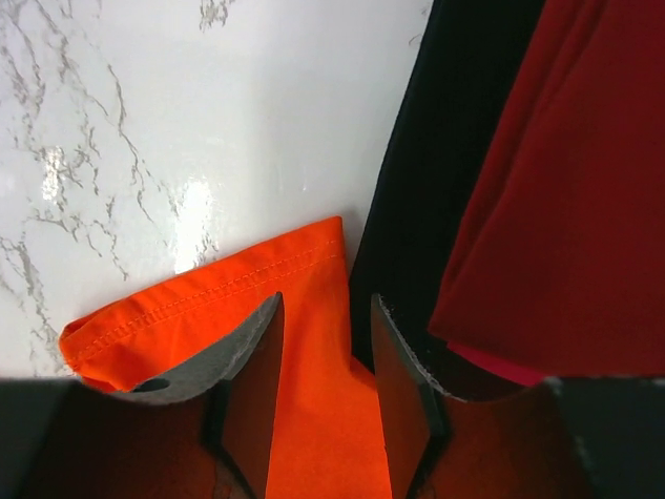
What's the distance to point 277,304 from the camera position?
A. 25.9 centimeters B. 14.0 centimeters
B. 14.0 centimeters
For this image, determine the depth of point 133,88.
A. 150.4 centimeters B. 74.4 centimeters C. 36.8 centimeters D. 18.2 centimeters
D. 18.2 centimeters
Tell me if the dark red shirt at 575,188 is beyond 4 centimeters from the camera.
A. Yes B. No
A. Yes
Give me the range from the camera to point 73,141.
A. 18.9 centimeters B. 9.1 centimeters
A. 18.9 centimeters
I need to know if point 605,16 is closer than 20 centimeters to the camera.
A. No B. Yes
B. Yes
